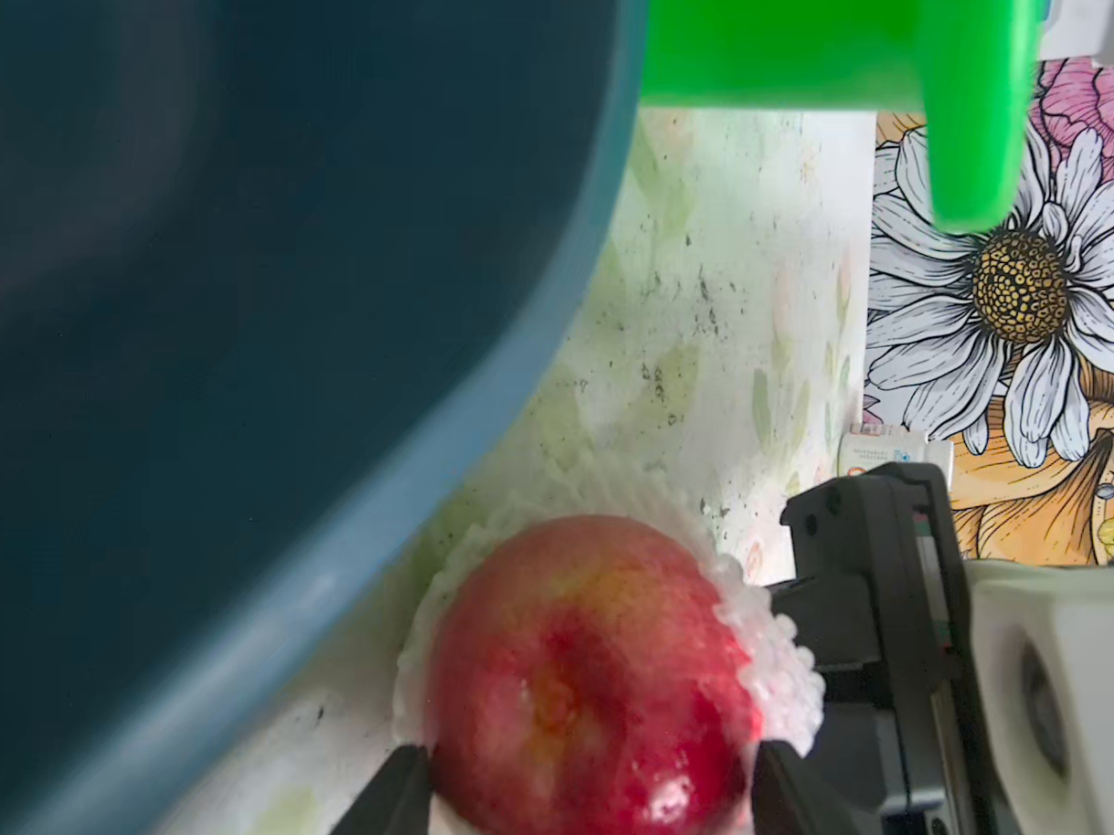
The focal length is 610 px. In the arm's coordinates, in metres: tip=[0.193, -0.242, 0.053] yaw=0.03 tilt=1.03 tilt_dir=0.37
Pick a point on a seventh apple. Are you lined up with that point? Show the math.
Seventh apple: pixel (587, 693)
Where the gripper would land if lowered vertically: (599, 781)
Error right in the picture: about 0.001 m
Error up in the picture: about 0.012 m
Picture right, in the arm's axes = (cos(yaw), sin(yaw)) = (cos(0.03), sin(0.03)) = (1.000, 0.030)
Picture up, in the arm's axes = (-sin(yaw), cos(yaw)) = (-0.030, 1.000)
Move = error right * picture right + error up * picture up = 0.001 * (1.000, 0.030) + 0.012 * (-0.030, 1.000) = (0.001, 0.012) m
New position = tip + move = (0.193, -0.242) + (0.001, 0.012) = (0.194, -0.230) m
Length of the move = sqrt(0.001^2 + 0.012^2) = 0.012 m
Lined up (within 0.02 m)? 0.012 < 0.02, so yes
